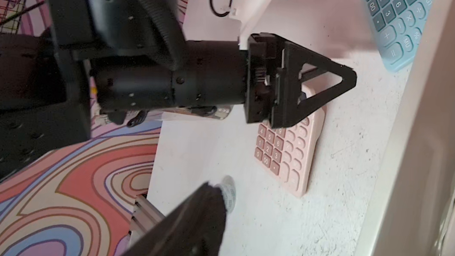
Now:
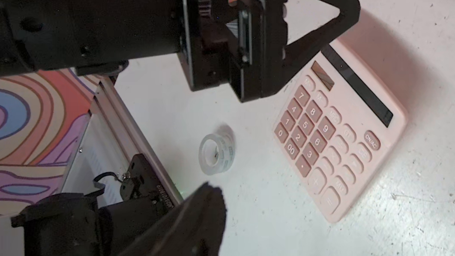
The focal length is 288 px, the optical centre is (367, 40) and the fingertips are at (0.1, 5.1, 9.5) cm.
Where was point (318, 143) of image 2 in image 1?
[279, 144]
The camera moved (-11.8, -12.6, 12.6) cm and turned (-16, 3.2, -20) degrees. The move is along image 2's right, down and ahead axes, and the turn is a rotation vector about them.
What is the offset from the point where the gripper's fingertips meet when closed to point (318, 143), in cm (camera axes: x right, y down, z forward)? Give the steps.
Same point in image 1: (279, 144)
Lens distortion: small
With the camera's turn undone = (279, 144) rotated by (16, -3.2, 20) degrees = (249, 25)
Shift in y = 25 - 143 = -118 px
Pixels from centre = 25 - 40 = -15 px
Depth = (focal length * move down - pixels from centre * move ahead) / shift = (288 * (-12.6) - (-15) * 12.6) / (-118) = (-3628.8 - (-189)) / (-118) = -3439.8 / (-118) = 29.2 cm
Right of the camera ~ -4.9 cm
Down from the camera ~ 9.8 cm
From the fingertips = (right, down, depth) - fingertips = (-4.9, 9.8, 29.2) - (0.1, 5.1, 9.5) = (-5.0, 4.7, 19.7) cm
Between the fingers? no
